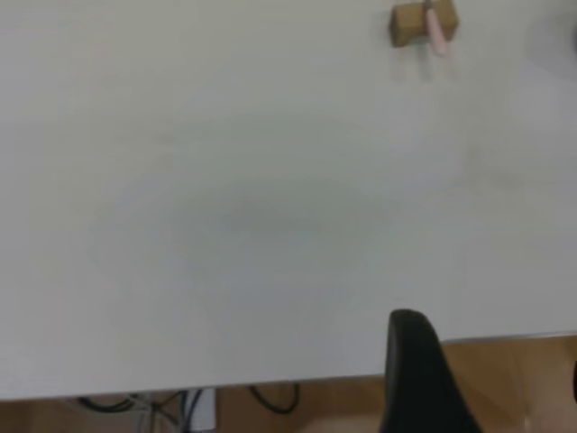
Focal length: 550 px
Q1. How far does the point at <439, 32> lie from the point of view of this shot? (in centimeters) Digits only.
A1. 53.0

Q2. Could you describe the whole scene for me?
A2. A mostly bare, pale tabletop fills most of the view, with a small brown block-like object carrying a pinkish strip near the top. Below the table's edge there is a brown floor with dark and light cables on it. A dark, blurry finger-like shape pokes in from the bottom right.

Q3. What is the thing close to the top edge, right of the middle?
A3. A small brown block with a pinkish strip

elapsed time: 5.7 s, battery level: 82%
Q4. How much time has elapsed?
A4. The elapsed time is 5.7 seconds.

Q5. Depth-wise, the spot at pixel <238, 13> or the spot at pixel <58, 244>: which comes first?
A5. spot at pixel <58, 244>

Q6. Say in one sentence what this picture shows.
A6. It shows a slightly blurry downward view of a nearly empty white table, with a small brown object on it and some cables on the floor beyond its edge.

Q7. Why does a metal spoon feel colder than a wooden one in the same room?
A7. Metal conducts heat away from your hand faster than wood does.

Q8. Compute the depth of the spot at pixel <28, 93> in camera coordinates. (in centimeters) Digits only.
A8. 55.3

